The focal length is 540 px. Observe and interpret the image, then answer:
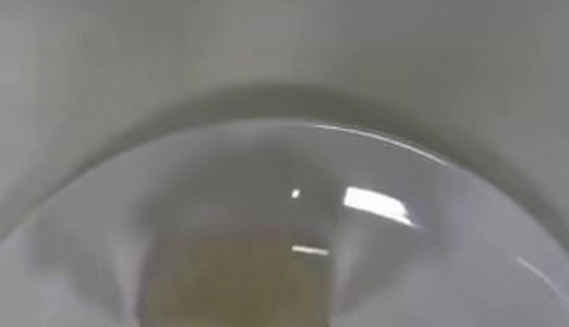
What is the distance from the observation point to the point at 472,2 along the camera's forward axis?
11.11 inches

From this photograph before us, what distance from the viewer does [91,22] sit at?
0.250 meters

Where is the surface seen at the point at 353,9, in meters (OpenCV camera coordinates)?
(0.031, -0.072, 0.272)

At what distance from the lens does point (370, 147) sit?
233 millimetres

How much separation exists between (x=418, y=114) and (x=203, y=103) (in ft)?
0.332

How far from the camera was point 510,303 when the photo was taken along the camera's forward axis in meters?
0.249

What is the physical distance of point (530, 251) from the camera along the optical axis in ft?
0.807

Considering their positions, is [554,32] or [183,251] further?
[554,32]

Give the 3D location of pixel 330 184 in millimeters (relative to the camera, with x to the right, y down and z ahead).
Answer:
(19, 9, 237)

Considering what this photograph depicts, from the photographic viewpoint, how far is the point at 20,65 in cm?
24.1

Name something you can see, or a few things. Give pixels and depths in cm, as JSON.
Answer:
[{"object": "smooth cream-white bun", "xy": [233, 312], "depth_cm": 23.4}]

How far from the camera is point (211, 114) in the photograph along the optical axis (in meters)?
0.252

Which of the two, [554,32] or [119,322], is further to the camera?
[554,32]

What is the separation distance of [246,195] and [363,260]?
0.196 feet

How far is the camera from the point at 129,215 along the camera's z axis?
222mm

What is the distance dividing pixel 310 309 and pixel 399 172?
0.232ft

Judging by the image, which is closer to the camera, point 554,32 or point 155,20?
point 155,20

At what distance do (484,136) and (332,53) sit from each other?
8.2cm
